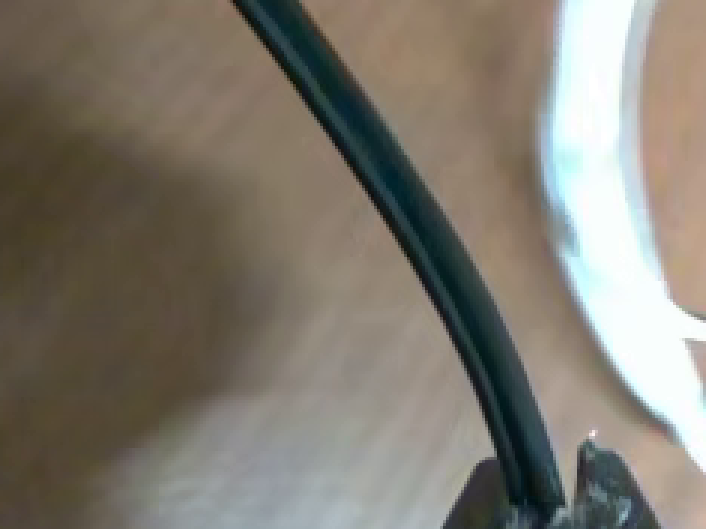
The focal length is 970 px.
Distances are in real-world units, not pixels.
Measure the straight-line distance from the spot at x=369, y=422 to the spot at x=189, y=189. Tell me briefly.
Roughly 0.037m.
Compute the depth of the spot at x=189, y=189 in camera coordinates. Tell me briefly.
It's about 0.121m away.
How distant is the spot at x=629, y=124 from the spot at x=315, y=174? Tell me briefly.
About 0.054m.
Which is nearer in depth, the spot at x=629, y=124 or the spot at x=315, y=174? Tell me briefly.
I'd say the spot at x=315, y=174.
How far off is the spot at x=279, y=470 from whoever took this picture? Tell me briefly.
It's about 0.124m away.
